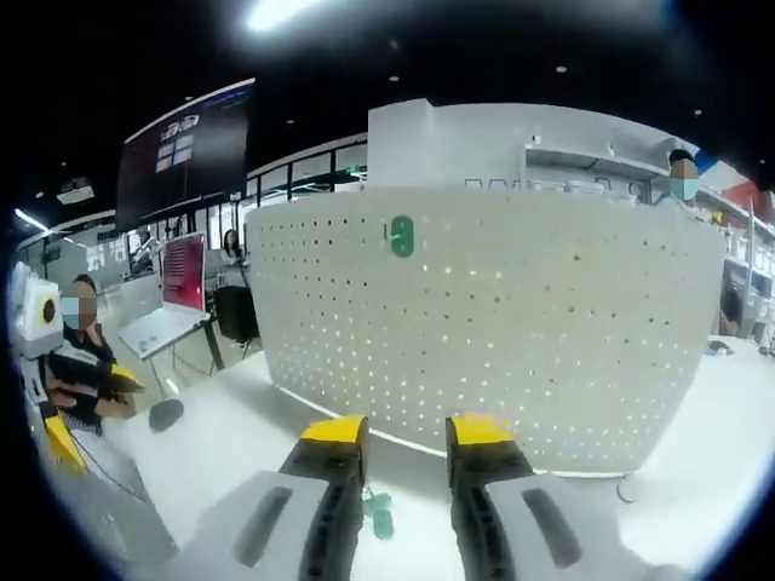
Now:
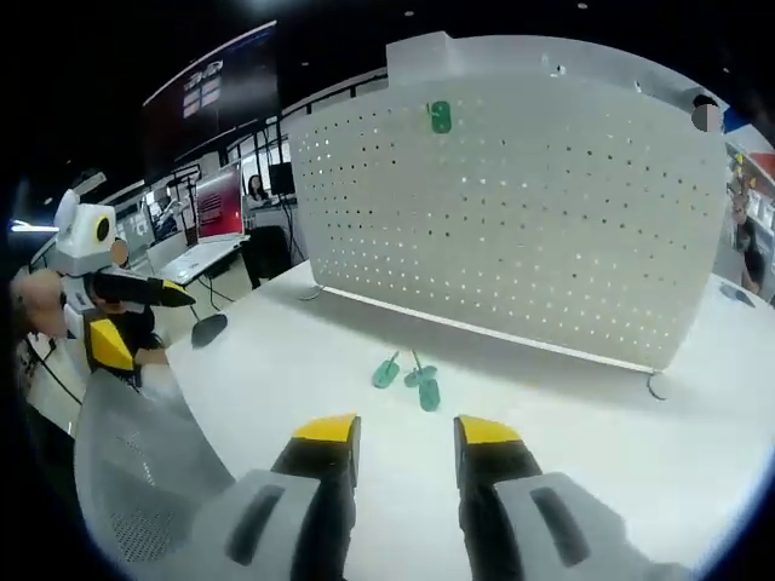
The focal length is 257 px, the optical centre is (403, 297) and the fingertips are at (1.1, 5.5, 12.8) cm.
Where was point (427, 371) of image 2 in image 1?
[381, 499]
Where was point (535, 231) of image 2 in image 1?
[504, 351]
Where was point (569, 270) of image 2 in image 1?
[541, 386]
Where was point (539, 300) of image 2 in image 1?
[507, 418]
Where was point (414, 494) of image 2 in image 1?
out of view
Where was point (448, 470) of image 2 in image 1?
out of view
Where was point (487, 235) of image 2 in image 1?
[449, 358]
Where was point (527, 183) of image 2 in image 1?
[497, 306]
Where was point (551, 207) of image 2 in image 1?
[524, 328]
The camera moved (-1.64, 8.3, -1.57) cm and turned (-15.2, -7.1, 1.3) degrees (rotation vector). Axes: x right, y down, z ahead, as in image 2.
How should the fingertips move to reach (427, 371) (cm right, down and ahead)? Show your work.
Same point in image 1: (381, 499)
Lens distortion: too large to triangulate
Depth ≈ 32.7 cm
Right of the camera ≈ 3.2 cm
Down from the camera ≈ 9.8 cm
Offset = (right, down, depth) - fingertips = (3.2, 9.8, 32.7) - (1.1, 5.5, 12.8) = (2.1, 4.3, 19.9) cm
Is that point where the fingertips would close? no
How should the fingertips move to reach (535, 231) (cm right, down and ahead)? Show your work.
Same point in image 1: (504, 351)
Lens distortion: too large to triangulate
Depth ≈ 27.7 cm
Right of the camera ≈ 16.2 cm
Down from the camera ≈ -8.0 cm
Offset = (right, down, depth) - fingertips = (16.2, -8.0, 27.7) - (1.1, 5.5, 12.8) = (15.1, -13.5, 14.9) cm
Is that point where the fingertips would close? no
